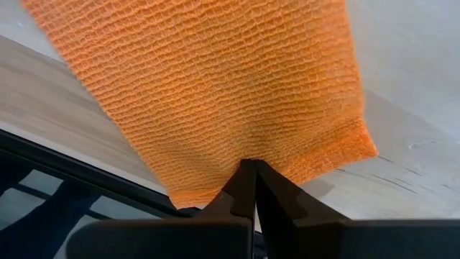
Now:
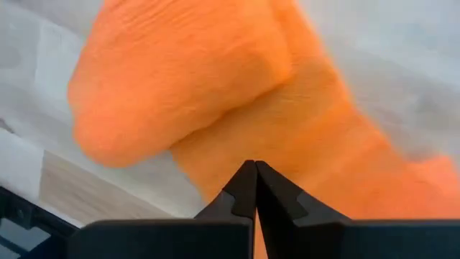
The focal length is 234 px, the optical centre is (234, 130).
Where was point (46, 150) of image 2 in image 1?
out of view
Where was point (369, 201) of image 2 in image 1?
out of view
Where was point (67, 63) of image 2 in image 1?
out of view
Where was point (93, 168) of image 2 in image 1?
out of view
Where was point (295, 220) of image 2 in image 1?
on the gripper
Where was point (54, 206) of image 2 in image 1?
out of view
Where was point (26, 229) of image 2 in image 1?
out of view
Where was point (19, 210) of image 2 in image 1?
out of view
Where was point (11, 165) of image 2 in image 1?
out of view
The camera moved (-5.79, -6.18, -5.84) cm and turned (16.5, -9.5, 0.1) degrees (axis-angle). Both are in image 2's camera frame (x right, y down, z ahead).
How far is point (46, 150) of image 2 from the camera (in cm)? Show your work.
Same point in image 1: out of view, so can't triangulate
Depth by eye ~ 16.6 cm
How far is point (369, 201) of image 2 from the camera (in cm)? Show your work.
Same point in image 1: out of view, so can't triangulate
Depth by eye ~ 11.7 cm
